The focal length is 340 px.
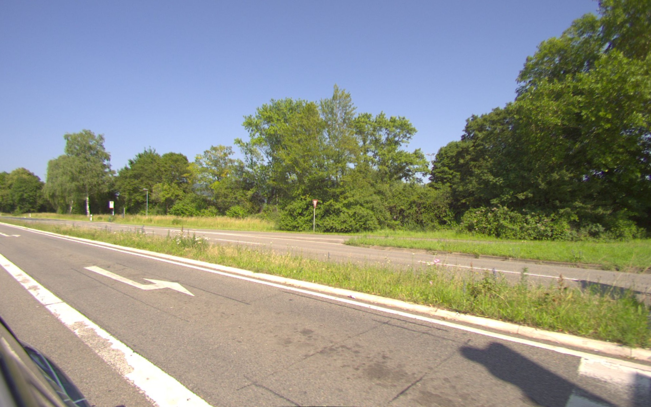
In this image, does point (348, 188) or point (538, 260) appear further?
point (348, 188)

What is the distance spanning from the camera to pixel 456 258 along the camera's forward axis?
12268 millimetres

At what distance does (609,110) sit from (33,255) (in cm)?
2672

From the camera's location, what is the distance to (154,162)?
242 ft

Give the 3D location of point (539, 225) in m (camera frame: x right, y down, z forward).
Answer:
(13.61, 1.36, 21.03)

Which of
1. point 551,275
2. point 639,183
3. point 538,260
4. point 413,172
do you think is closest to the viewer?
point 551,275

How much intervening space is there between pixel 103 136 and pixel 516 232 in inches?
3188

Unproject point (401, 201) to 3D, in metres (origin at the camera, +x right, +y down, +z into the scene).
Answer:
(8.93, -0.08, 37.03)

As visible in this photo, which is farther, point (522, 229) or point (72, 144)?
point (72, 144)

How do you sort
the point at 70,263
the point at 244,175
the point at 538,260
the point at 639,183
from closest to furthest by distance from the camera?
the point at 70,263, the point at 538,260, the point at 639,183, the point at 244,175

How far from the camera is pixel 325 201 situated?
2884cm

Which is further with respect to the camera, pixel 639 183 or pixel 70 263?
pixel 639 183

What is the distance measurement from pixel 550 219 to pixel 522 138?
5266 millimetres

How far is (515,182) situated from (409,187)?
15307 mm

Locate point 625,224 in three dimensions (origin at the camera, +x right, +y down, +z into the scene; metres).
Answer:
(18.58, 1.29, 20.61)

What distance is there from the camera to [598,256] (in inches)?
436

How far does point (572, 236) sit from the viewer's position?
20696 millimetres

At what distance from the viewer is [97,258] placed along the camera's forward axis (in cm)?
1055

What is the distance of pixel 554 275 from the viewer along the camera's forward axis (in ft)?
27.2

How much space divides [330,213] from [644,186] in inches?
815

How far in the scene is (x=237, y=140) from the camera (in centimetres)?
5028

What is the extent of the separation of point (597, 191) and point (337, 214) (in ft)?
56.5

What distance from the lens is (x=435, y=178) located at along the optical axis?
60.8 m
